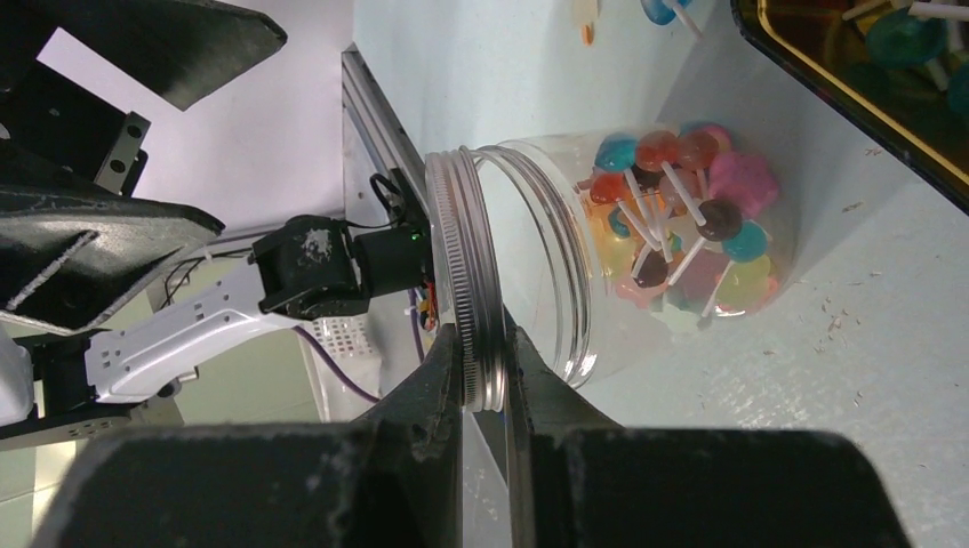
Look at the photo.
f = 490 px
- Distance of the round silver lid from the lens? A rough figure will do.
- 12 centimetres.
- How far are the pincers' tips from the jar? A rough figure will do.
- 5 centimetres.
